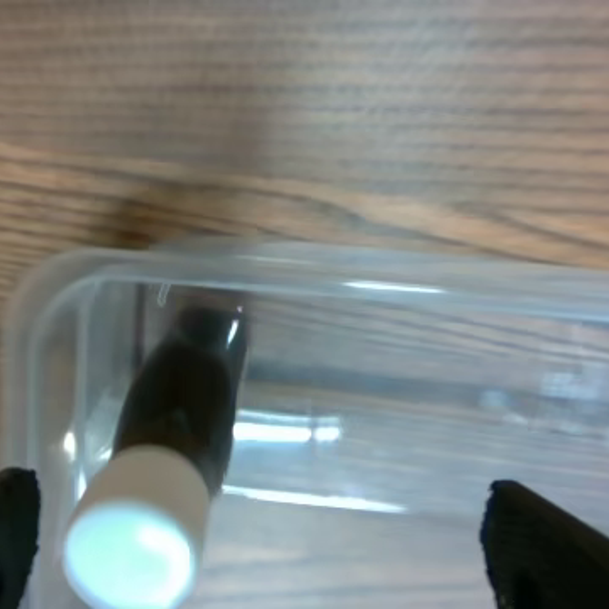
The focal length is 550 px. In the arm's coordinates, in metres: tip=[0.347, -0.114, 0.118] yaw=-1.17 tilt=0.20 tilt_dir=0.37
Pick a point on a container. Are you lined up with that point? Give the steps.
Container: pixel (450, 373)
Spot straight below the gripper: (255, 310)
Offset right in the image ≈ 0.081 m
Offset up in the image ≈ -0.026 m
Image right, in the arm's axes = (cos(yaw), sin(yaw)) = (cos(-1.17), sin(-1.17)) = (0.390, -0.921)
Image up, in the arm's axes = (-sin(yaw), cos(yaw)) = (0.921, 0.390)
Move = offset right × image right + offset up × image up = 0.081 × (0.390, -0.921) + (-0.026) × (0.921, 0.390) = (0.008, -0.085) m
New position = tip + move = (0.347, -0.114) + (0.008, -0.085) = (0.355, -0.199) m
Distance to move = √(0.008² + (-0.085)²) = 0.085 m
Lined up (within 0.02 m)? 0.085 ≥ 0.02, so no
